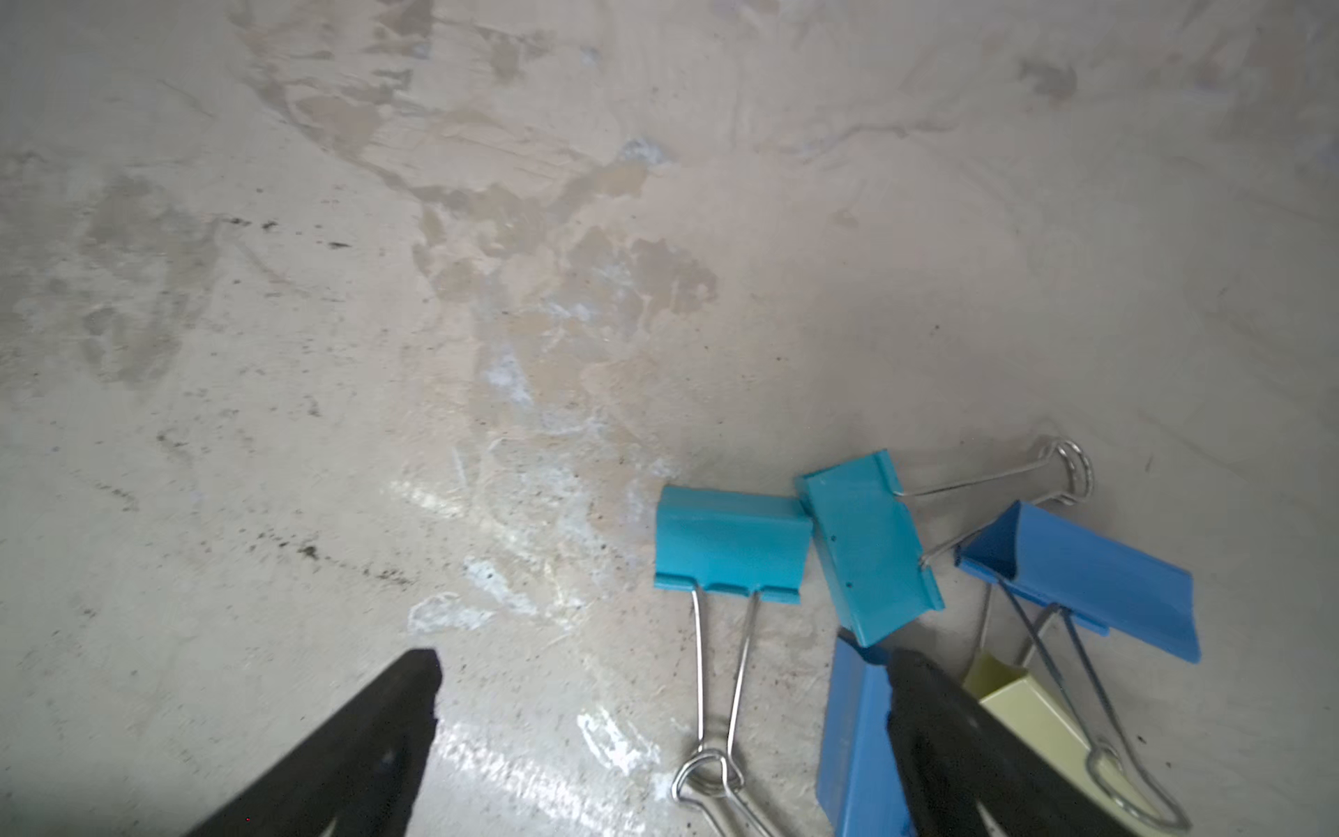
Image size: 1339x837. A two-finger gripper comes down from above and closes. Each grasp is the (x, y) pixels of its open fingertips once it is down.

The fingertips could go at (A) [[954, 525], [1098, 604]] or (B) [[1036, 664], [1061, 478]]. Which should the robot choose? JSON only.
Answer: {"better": "B", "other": "finger_hits_object"}

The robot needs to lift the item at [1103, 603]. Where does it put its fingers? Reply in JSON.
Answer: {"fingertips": [[1023, 653], [1074, 497]]}

